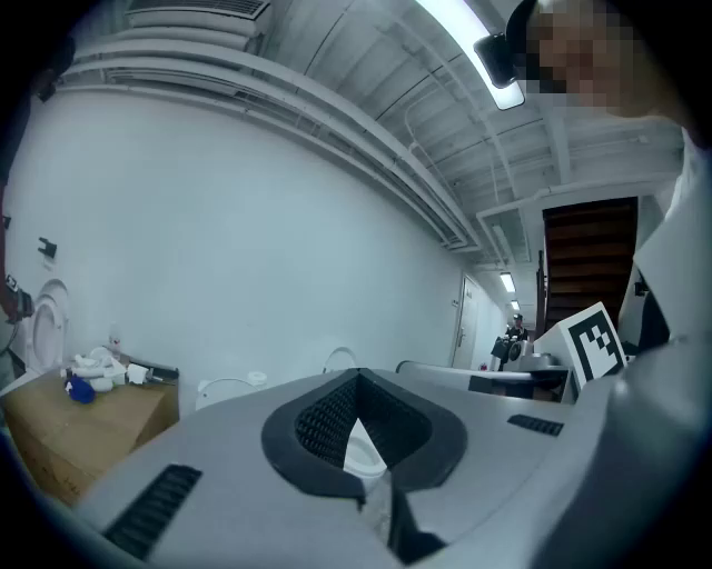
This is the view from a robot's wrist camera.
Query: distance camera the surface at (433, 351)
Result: It's 1.996 metres away.
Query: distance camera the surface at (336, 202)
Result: It's 1.285 metres away.
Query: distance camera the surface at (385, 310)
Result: It's 1.532 metres away.
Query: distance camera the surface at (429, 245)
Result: It's 2.001 metres away.
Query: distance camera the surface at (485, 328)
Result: It's 3.161 metres away.
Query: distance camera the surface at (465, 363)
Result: It's 2.580 metres away.
